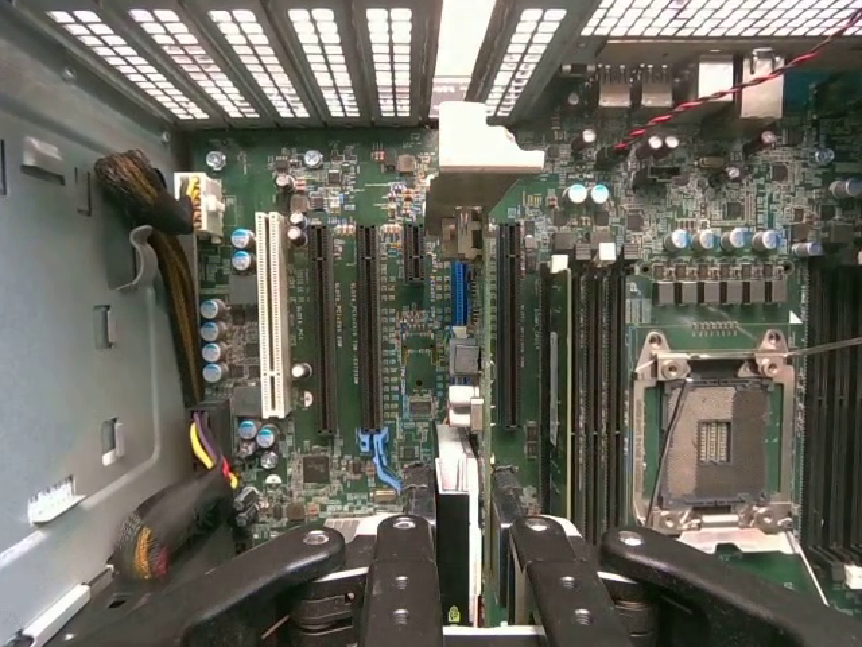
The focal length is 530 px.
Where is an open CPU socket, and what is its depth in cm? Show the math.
Pixel: (713, 438)
Edges: (633, 432), (792, 432)
Size in the image = 792 - 633 = 159 px
True size ≈ 7.6 cm
Depth = focal length × true size / size in the image = 530 × 7.6 / 159 = 25.3 cm
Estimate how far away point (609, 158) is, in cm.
22.6
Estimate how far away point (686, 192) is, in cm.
23.7
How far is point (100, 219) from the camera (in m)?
0.173
